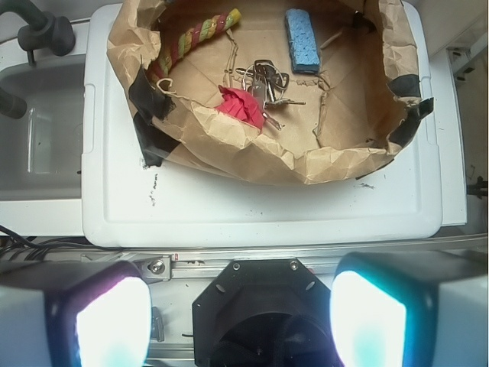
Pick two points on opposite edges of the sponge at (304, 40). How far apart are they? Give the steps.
Real size ≈ 3.0 cm
Edge pixels: (288, 44), (315, 39)
Size in pixels = sqrt((315 - 288)^2 + (44 - 39)^2) = 27 px
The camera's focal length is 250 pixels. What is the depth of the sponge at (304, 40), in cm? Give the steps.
Depth = focal length * real size / size in pixels = 250 * 3.0 / 27 = 27.8 cm
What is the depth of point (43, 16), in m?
0.255
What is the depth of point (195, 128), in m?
0.191
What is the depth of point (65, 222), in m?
0.288
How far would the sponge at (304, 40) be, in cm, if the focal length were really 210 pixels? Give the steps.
Depth = focal length * real size / size in pixels = 210 * 3.0 / 27 = 23.3 cm
